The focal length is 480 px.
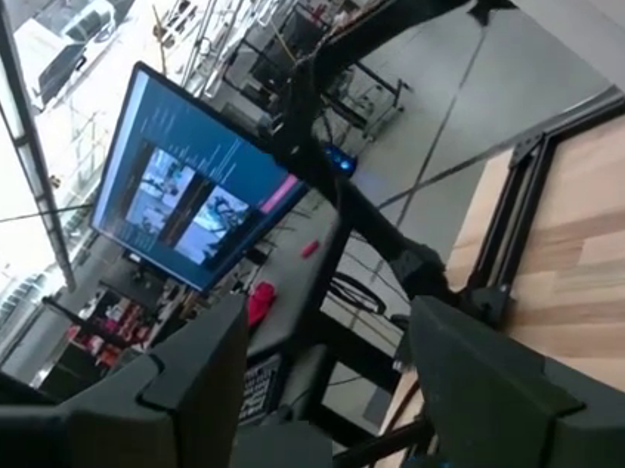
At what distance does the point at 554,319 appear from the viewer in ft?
2.066

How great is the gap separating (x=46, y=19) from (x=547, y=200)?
3754 mm

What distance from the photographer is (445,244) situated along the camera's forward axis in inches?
106.02

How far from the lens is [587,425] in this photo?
0.186ft

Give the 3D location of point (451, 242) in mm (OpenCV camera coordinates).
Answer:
(749, 48, 2657)

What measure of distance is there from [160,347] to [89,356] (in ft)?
13.140

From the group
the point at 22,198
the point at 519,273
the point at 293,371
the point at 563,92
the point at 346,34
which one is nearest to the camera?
the point at 346,34

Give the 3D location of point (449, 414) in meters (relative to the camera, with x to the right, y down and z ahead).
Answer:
(0.024, 0.032, 0.087)

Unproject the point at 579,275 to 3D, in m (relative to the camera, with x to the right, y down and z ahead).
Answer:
(0.343, 0.053, 0.637)

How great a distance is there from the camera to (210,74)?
4.162 metres

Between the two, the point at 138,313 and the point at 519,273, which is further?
the point at 138,313

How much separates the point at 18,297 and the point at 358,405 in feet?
9.752

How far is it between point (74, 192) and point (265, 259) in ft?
9.308

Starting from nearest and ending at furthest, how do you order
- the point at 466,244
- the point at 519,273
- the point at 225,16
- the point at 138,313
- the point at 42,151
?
1. the point at 519,273
2. the point at 466,244
3. the point at 42,151
4. the point at 138,313
5. the point at 225,16

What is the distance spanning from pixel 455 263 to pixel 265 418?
49.0cm

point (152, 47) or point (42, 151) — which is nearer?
point (42, 151)

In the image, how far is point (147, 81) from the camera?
0.905 m

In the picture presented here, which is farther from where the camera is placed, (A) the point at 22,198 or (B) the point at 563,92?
(A) the point at 22,198

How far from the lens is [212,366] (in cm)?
7.2

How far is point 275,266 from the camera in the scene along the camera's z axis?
1.387 m

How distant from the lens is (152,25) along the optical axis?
3.913 m

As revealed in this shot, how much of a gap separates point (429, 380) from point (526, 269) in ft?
2.287

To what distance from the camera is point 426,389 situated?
98 mm
